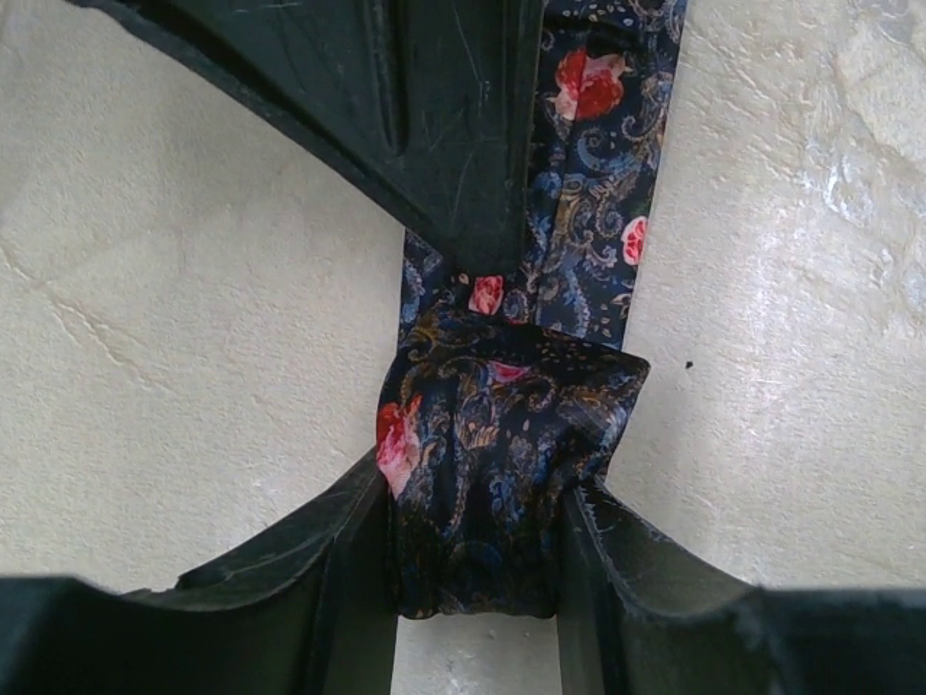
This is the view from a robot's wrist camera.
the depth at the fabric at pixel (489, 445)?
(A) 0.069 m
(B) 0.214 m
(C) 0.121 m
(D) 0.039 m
(C) 0.121 m
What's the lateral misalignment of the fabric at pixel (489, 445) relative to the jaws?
0.003 m to the right
